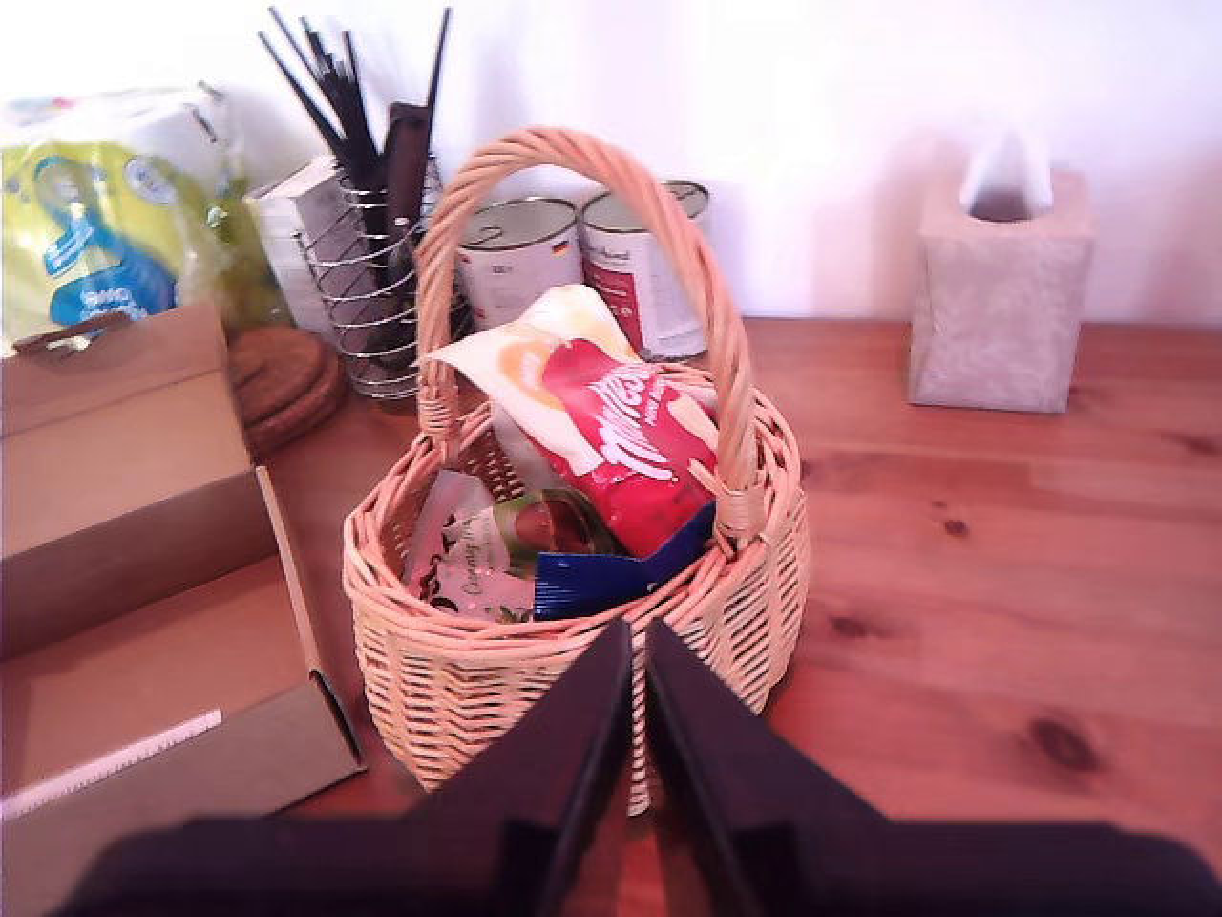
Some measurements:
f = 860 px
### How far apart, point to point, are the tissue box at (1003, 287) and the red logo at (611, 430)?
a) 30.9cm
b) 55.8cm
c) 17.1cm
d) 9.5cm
a) 30.9cm

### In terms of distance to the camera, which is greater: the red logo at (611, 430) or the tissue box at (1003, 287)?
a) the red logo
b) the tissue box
b) the tissue box

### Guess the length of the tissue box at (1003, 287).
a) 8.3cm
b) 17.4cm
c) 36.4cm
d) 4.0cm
b) 17.4cm

